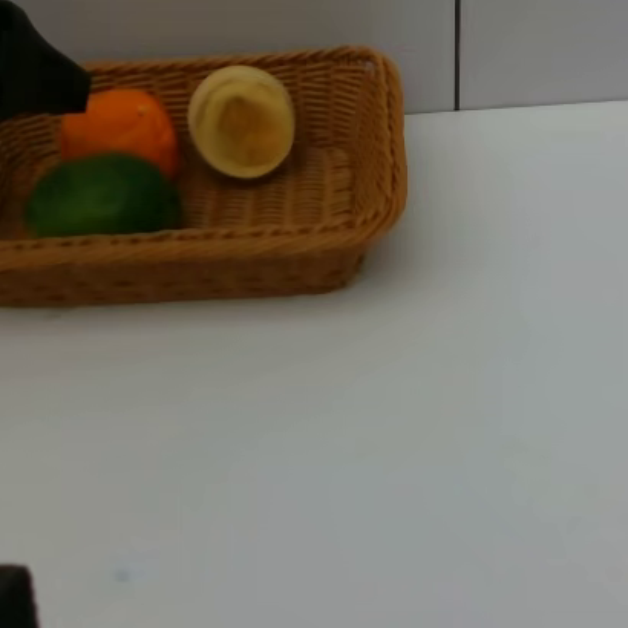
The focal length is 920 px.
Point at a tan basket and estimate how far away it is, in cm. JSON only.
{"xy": [291, 232], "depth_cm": 47.9}
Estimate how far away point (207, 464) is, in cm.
45.6
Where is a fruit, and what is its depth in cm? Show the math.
Position in the image: (241, 109)
Edges: (242, 66), (242, 176)
Size in the image = 176 − 66 = 110 px
Real size ≈ 6.5 cm
Depth = focal length × real size ÷ size in the image = 920 × 6.5 ÷ 110 = 54.4 cm
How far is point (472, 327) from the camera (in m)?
0.512
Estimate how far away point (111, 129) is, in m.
0.546
